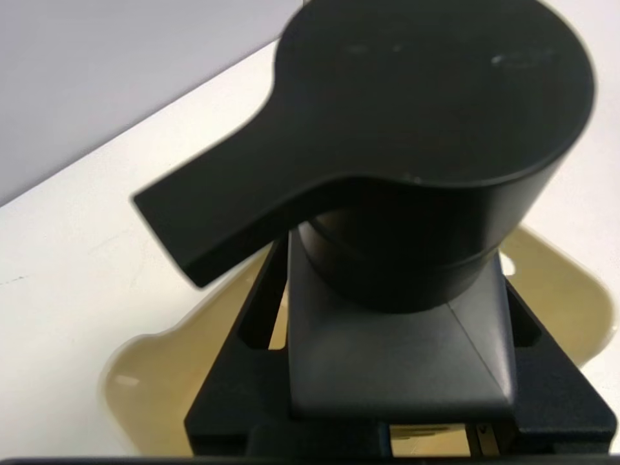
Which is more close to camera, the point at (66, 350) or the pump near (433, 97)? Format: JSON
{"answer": "pump near (433, 97)"}
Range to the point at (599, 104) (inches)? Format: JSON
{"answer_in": 13.2}
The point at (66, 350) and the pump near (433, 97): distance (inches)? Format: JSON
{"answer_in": 10.0}
